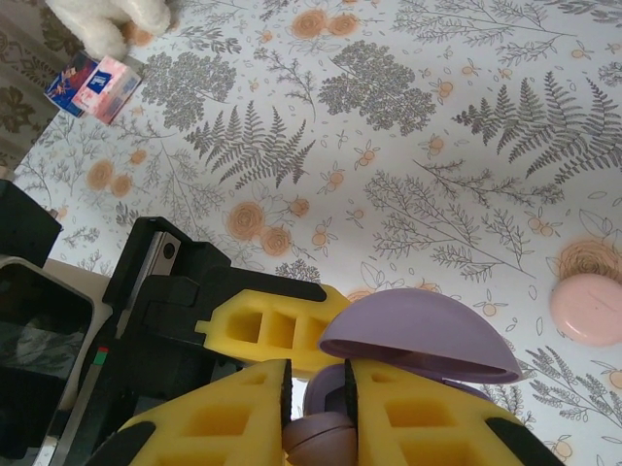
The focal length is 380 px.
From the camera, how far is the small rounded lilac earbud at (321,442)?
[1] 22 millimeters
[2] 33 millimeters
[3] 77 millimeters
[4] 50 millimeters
3
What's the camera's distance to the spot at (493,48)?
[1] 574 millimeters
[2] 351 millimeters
2
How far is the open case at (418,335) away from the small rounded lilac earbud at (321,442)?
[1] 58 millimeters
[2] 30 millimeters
2
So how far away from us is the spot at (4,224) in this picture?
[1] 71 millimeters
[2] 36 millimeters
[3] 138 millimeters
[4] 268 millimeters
3
